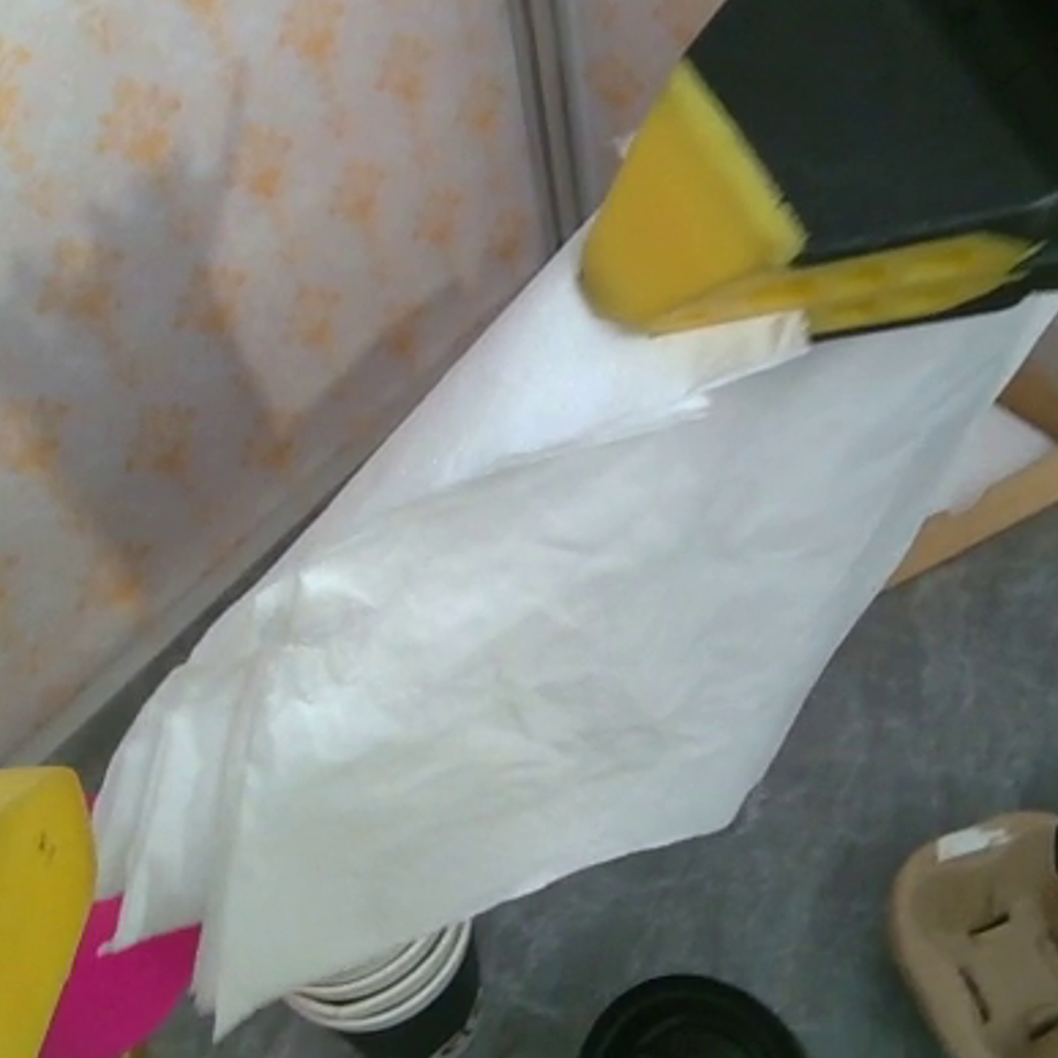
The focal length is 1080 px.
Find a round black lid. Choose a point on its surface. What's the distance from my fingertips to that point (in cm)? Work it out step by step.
Where the fingertips would meet: at (562, 819), depth ≈ 9.4 cm
Round black lid: at (666, 1026), depth ≈ 43.1 cm
Ahead = object depth − fingertip depth = 43.1 − 9.4 = 33.7 cm
Right of the fingertips ≈ 4.7 cm
Down from the fingertips ≈ 21.0 cm
Total distance = √(ahead² + right² + down²) = √(33.7² + 4.7² + 21.0²) = 40.0 cm
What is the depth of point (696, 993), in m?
0.42
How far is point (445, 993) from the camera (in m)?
0.43
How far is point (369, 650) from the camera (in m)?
0.20
